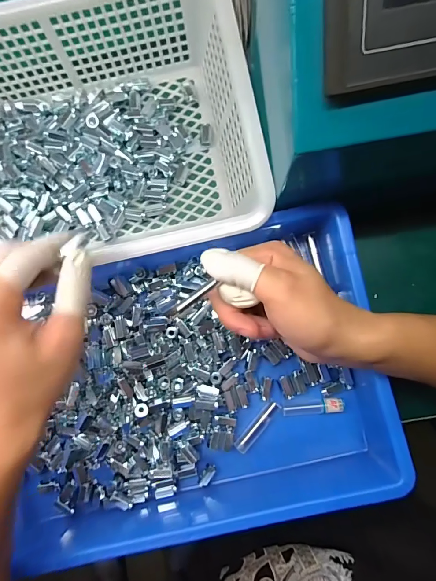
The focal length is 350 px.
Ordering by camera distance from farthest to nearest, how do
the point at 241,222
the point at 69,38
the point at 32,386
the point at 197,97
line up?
the point at 197,97 > the point at 69,38 > the point at 241,222 > the point at 32,386

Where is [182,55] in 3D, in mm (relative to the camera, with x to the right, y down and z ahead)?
(-36, -240, 359)

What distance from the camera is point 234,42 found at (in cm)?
28.0

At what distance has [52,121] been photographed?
361 millimetres

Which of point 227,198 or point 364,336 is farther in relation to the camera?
point 227,198

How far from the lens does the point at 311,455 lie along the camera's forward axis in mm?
351

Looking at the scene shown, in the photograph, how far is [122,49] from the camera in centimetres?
34.3

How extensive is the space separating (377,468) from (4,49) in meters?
0.50

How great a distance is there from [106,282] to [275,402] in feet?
0.66

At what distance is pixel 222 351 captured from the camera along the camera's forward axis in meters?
0.34

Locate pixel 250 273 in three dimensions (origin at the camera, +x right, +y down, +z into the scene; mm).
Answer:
(20, -11, 218)

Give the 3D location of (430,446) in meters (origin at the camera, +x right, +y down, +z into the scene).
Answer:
(0.313, 0.230, 0.518)

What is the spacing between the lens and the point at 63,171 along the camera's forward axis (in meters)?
0.36

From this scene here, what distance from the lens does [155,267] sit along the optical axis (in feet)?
1.10

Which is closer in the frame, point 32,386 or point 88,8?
point 32,386

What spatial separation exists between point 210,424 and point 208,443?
0.056 ft

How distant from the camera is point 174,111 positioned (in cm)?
37.0

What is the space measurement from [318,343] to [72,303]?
15.6 centimetres

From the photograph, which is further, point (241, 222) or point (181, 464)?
point (181, 464)

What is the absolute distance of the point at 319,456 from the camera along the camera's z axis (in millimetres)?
349

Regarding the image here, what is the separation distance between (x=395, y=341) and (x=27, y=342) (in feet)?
0.74

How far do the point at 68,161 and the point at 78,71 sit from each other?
91mm

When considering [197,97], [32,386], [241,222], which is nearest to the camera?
[32,386]
